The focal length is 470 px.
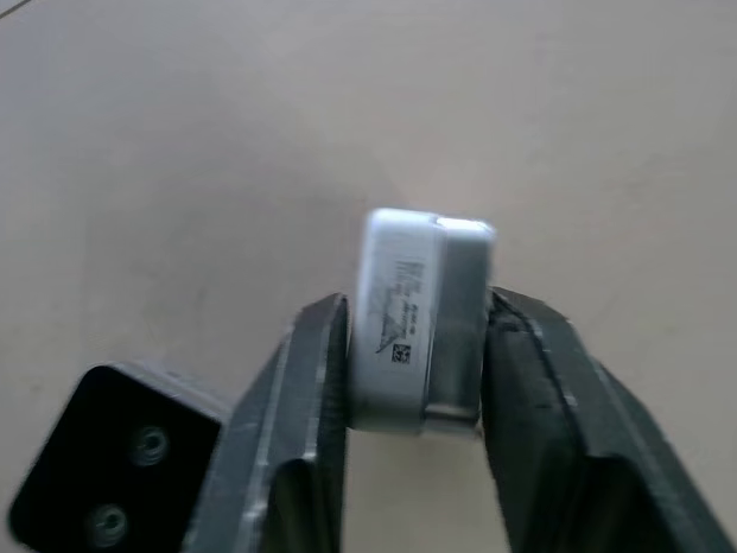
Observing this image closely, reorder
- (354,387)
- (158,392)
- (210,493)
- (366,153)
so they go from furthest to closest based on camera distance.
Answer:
(366,153)
(158,392)
(354,387)
(210,493)

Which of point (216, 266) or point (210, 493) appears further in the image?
point (216, 266)

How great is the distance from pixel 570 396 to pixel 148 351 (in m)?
0.105

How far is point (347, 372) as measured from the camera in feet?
0.270

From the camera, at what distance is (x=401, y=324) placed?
0.081 m

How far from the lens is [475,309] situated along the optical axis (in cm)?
8.1

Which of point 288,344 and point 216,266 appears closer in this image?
point 288,344

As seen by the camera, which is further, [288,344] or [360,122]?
[360,122]

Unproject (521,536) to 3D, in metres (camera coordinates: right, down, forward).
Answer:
(0.022, 0.037, 0.068)

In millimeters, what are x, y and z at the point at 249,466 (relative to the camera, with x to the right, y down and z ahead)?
(-15, 23, 58)

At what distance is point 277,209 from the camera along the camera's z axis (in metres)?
0.131

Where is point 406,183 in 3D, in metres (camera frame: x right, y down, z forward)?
(0.010, -0.026, 0.129)

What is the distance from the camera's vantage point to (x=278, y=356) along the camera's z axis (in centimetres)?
7.2

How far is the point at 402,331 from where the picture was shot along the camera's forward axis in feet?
0.264

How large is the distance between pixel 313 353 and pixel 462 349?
2.5cm

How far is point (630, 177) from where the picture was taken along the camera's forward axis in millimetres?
125

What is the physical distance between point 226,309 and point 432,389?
6.7 centimetres

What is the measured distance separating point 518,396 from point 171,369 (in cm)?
9.0

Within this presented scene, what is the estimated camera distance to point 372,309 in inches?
3.20

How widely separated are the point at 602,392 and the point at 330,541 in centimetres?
4.3

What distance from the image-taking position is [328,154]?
134mm

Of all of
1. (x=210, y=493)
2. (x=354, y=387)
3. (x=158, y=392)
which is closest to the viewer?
(x=210, y=493)

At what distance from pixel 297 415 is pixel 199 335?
70 mm
